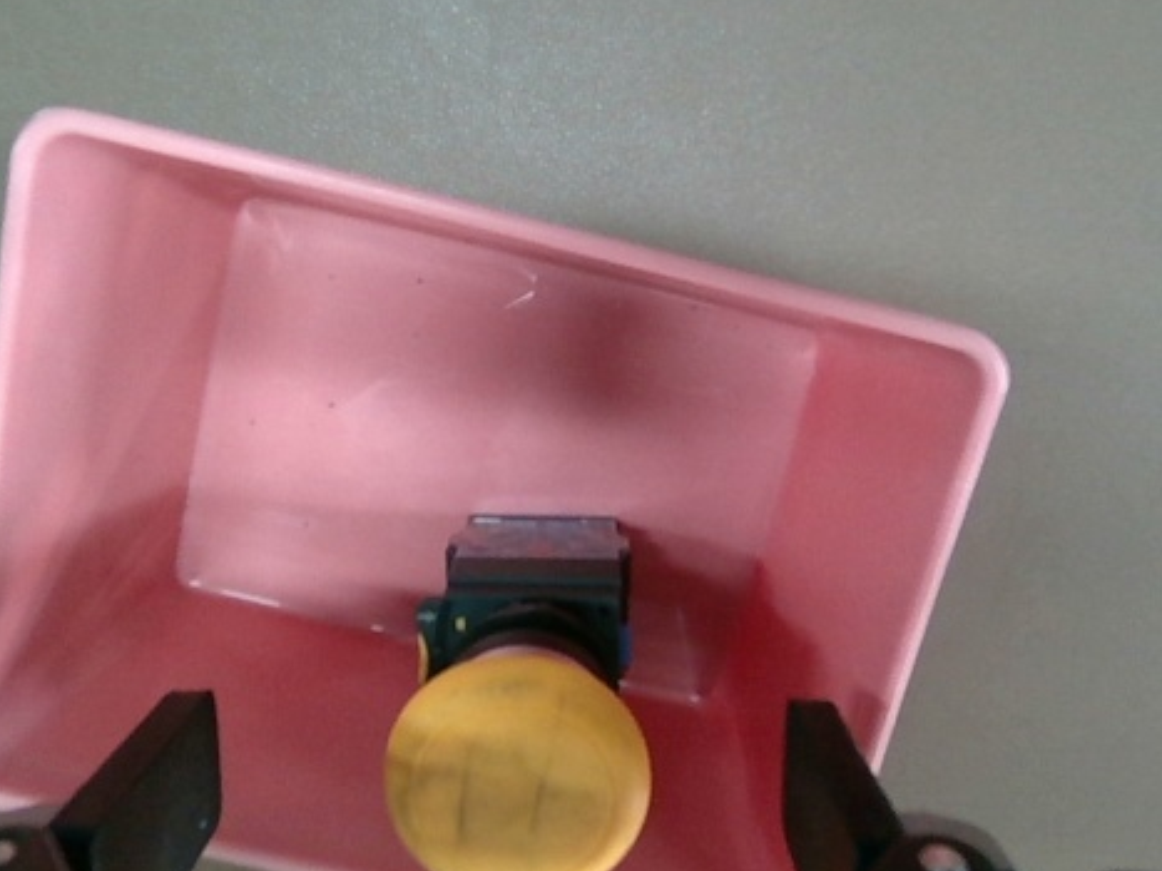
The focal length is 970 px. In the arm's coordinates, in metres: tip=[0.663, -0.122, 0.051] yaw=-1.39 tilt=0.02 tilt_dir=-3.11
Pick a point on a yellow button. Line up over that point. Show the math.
Yellow button: at (518, 780)
Where the gripper would land: (510, 722)
Gap right in the picture ≈ 0.003 m
Gap up in the picture ≈ 0.006 m (measured parallel to the ground, though from here the point appears below the landing spot)
Picture right, in the arm's axes = (cos(yaw), sin(yaw)) = (cos(-1.39), sin(-1.39)) = (0.180, -0.984)
Picture up, in the arm's axes = (-sin(yaw), cos(yaw)) = (0.984, 0.180)
Move = gap right × picture right + gap up × picture up = 0.003 × (0.180, -0.984) + 0.006 × (0.984, 0.180) = (0.006, -0.002) m
Target = tip + move = (0.663, -0.122) + (0.006, -0.002) = (0.669, -0.124) m
Distance to move = √(0.006² + (-0.002)²) = 0.006 m
Lined up before the move (within 0.02 m)? 0.006 < 0.02, so yes
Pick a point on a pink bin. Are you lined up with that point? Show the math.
Pink bin: at (518, 357)
Where the gripper would land: (510, 722)
Gap right in the picture ≈ 0.000 m
Gap up in the picture ≈ 0.057 m
Picture right, in the arm's axes = (cos(yaw), sin(yaw)) = (cos(-1.39), sin(-1.39)) = (0.180, -0.984)
Picture up, in the arm's axes = (-sin(yaw), cos(yaw)) = (0.984, 0.180)
Move = gap right × picture right + gap up × picture up = 0.000 × (0.180, -0.984) + 0.057 × (0.984, 0.180) = (0.056, 0.010) m
Target = tip + move = (0.663, -0.122) + (0.056, 0.010) = (0.719, -0.112) m
Distance to move = √(0.056² + 0.010²) = 0.057 m
Lined up (within 0.02 m)? 0.057 ≥ 0.02, so no
